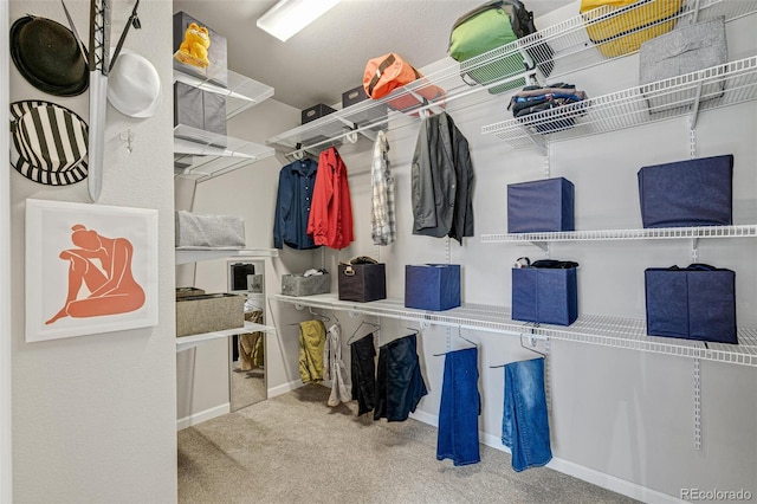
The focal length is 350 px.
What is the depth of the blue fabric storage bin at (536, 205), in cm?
177.4
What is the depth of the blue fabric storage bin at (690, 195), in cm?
139.5
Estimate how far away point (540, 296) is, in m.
1.738
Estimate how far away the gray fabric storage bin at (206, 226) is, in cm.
168.8
